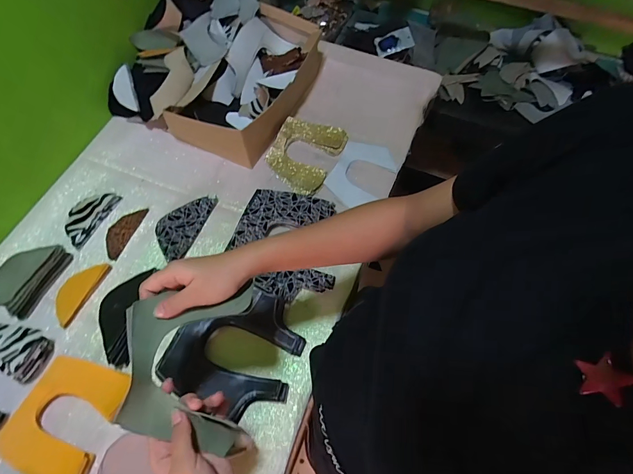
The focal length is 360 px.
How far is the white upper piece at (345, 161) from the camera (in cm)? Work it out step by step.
Opposite edges: (387, 148), (344, 205)
Actual span ≈ 14.2 cm
Span in the image = √((387 − 344)² + (205 − 148)²) = 71 px
Distance from the camera = focal length × actual span ÷ span in the image = 360 × 14.2 ÷ 71 = 72.0 cm
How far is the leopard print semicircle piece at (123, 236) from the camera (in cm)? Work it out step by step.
Opposite edges: (146, 208), (112, 260)
Actual span ≈ 11.2 cm
Span in the image = √((146 − 112)² + (260 − 208)²) = 62 px
Distance from the camera = focal length × actual span ÷ span in the image = 360 × 11.2 ÷ 62 = 65.0 cm
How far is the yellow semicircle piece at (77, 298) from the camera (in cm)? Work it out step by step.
Opposite edges: (107, 263), (60, 325)
Actual span ≈ 12.6 cm
Span in the image = √((107 − 60)² + (325 − 263)²) = 78 px
Distance from the camera = focal length × actual span ÷ span in the image = 360 × 12.6 ÷ 78 = 58.2 cm
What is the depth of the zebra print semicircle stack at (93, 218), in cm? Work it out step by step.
Opposite edges: (115, 193), (72, 245)
Actual span ≈ 12.2 cm
Span in the image = √((115 − 72)² + (245 − 193)²) = 67 px
Distance from the camera = focal length × actual span ÷ span in the image = 360 × 12.2 ÷ 67 = 65.6 cm
